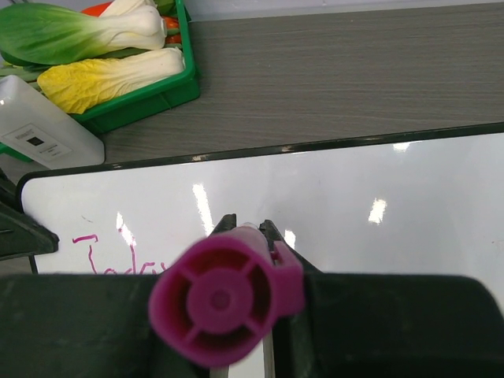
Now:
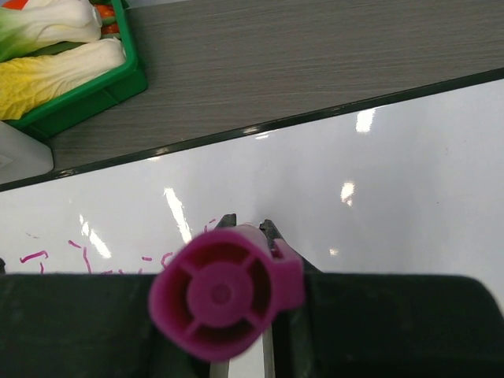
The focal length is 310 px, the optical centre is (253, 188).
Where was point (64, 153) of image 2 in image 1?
[116, 149]
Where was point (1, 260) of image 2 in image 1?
[57, 237]
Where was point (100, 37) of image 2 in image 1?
[163, 46]
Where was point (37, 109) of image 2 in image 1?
[98, 106]
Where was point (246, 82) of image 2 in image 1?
[295, 100]
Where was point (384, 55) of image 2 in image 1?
[438, 86]
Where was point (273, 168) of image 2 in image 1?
[324, 184]
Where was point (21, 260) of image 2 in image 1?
[73, 240]
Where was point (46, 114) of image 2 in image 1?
[105, 111]
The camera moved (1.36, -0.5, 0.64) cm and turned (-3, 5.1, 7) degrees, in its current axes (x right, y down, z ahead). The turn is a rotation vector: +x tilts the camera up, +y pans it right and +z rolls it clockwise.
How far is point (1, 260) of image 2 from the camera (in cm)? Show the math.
In image 1: (57, 237)
Lens distortion: small
Without the rotation = (57, 237) rotated by (3, -5.1, -7) degrees = (25, 249)
Disparity in x = 25 - 1 = 24 px
Pixels from centre = 25 - 253 = -228 px
Depth = (focal length · move right - pixels from centre · move ahead) / disparity = (310 · 1.36 - (-228) · 0.64) / 24 = (421.6 - (-145.92)) / 24 = 567.52 / 24 = 23.6 cm
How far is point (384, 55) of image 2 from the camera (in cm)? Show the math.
In image 1: (438, 86)
Lens distortion: small
Without the rotation = (438, 86) rotated by (3, -5.1, -7) degrees = (392, 53)
Disparity in x = 392 - 384 = 8 px, too small to triangulate
Estimated depth ≈ 40.0 cm
